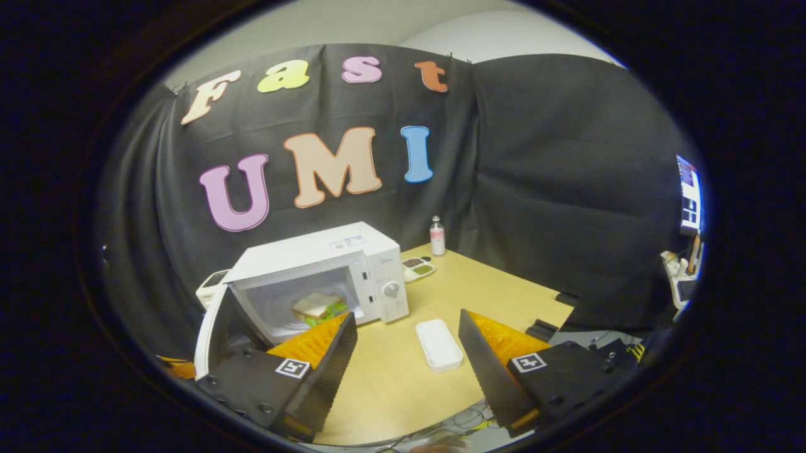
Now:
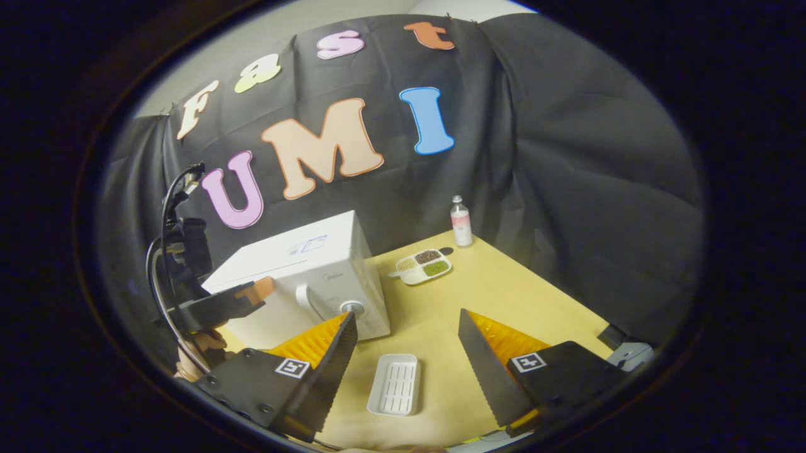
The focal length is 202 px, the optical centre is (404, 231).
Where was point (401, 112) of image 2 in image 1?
[399, 144]
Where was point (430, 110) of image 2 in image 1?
[420, 146]
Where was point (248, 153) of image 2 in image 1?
[264, 157]
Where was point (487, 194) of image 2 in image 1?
[451, 217]
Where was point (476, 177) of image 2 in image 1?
[445, 203]
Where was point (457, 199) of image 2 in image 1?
[436, 218]
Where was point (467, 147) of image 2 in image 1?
[442, 178]
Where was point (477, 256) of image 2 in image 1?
[451, 260]
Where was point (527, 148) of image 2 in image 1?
[485, 181]
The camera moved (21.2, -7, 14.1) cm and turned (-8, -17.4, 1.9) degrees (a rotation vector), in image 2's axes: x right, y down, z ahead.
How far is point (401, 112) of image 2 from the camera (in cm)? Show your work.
Same point in image 1: (399, 144)
Lens distortion: too large to triangulate
Depth by eye ~ 59.0 cm
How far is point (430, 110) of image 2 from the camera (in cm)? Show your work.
Same point in image 1: (420, 146)
Lens distortion: too large to triangulate
Depth by eye ~ 60.7 cm
